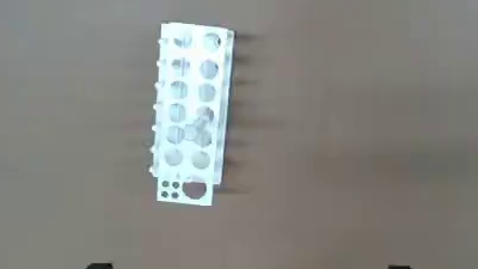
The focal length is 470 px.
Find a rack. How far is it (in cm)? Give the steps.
Location: (194, 116)
Endpoints: (184, 203), (198, 25)
Apparent span = √((198 - 184)² + (203 - 25)²) = 179 px
Physical span ≈ 21.9 cm
Distance from the camera = focal length · physical span / apparent span = 470 · 21.9 / 179 = 57.5 cm
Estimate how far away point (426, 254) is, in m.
0.698
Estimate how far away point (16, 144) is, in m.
0.671
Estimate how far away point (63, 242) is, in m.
0.695
